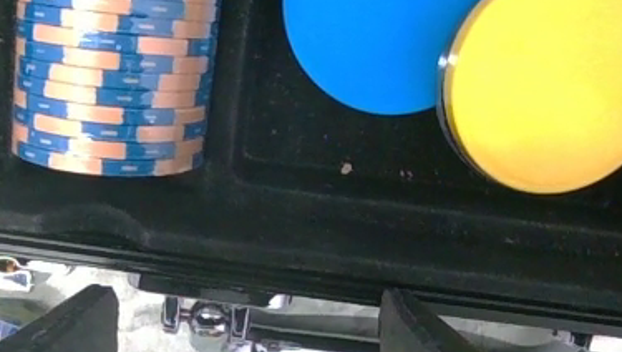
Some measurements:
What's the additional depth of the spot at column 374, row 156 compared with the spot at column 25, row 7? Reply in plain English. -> The offset in depth of the spot at column 374, row 156 relative to the spot at column 25, row 7 is 4.2 centimetres.
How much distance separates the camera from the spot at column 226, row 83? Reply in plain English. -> The z-distance from the camera to the spot at column 226, row 83 is 15.3 centimetres.
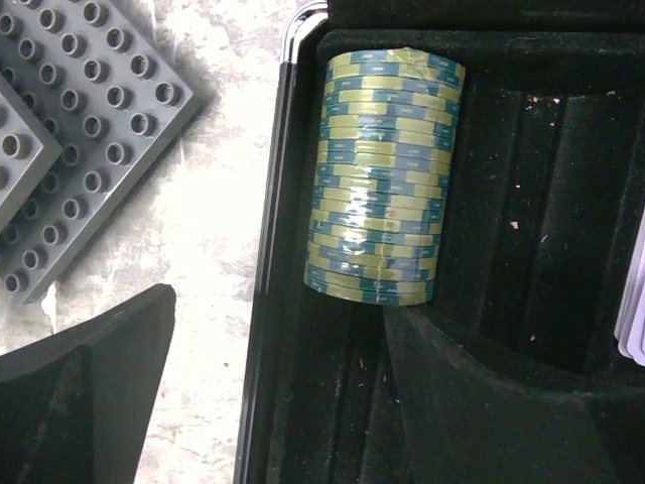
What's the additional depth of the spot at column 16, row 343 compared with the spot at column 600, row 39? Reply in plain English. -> The offset in depth of the spot at column 16, row 343 relative to the spot at column 600, row 39 is 11.5 centimetres.
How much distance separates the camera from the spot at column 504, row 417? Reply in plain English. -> The z-distance from the camera to the spot at column 504, row 417 is 6.7 centimetres.
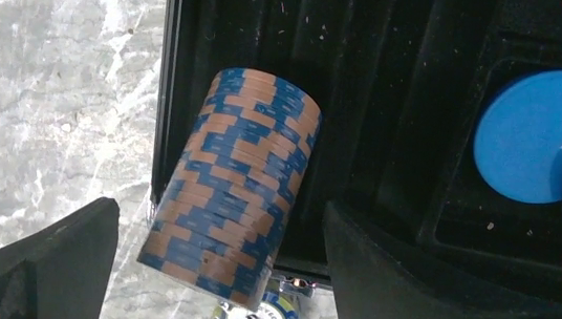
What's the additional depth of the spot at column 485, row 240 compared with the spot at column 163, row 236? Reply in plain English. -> The offset in depth of the spot at column 485, row 240 relative to the spot at column 163, row 236 is 5.8 centimetres.
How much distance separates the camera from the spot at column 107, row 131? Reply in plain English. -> The z-distance from the camera to the spot at column 107, row 131 is 19.3 centimetres.
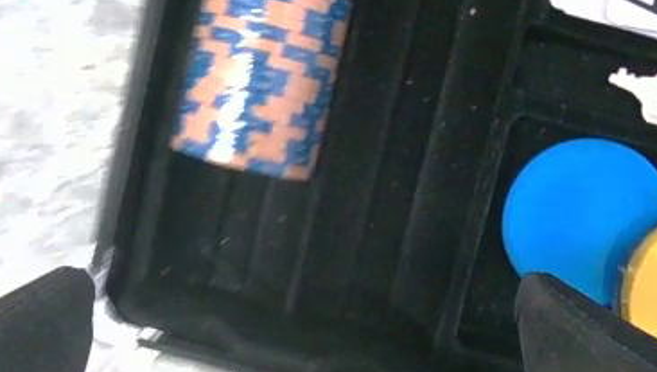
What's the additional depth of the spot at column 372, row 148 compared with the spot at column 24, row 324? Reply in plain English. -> The offset in depth of the spot at column 372, row 148 relative to the spot at column 24, row 324 is 11.4 centimetres.
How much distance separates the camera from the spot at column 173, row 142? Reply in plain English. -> The z-distance from the camera to the spot at column 173, row 142 is 21.5 centimetres.
